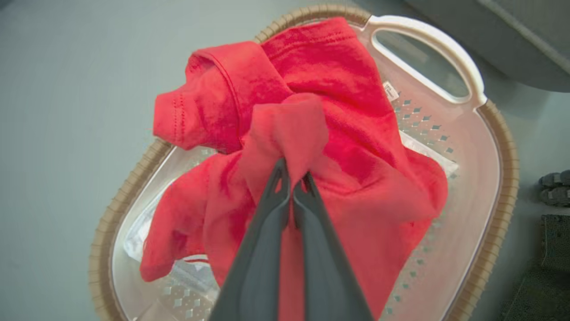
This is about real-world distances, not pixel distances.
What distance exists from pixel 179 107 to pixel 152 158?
43mm

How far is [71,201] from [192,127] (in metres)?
0.24

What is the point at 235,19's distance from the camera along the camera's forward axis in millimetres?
297

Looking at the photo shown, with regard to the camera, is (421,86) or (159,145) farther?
(421,86)

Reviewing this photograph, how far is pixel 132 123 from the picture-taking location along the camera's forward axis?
0.28 m

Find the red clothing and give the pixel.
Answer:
[356,133]

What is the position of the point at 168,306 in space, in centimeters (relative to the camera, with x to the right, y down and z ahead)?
(-8.6, 11.3, 15.7)

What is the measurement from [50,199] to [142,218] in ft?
0.69

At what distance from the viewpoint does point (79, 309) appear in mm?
231

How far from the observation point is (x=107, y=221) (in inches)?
5.26

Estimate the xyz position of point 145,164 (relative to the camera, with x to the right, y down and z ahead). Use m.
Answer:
(-0.092, 0.007, 0.143)

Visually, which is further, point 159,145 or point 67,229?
point 67,229

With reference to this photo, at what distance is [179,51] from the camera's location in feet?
1.02

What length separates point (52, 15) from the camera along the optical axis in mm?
300

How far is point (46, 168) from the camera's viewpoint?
0.847 feet

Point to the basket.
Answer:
(471, 147)

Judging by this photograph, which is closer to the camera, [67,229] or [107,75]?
[67,229]

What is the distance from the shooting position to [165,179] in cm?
16.4

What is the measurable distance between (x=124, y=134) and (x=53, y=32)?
20.1cm
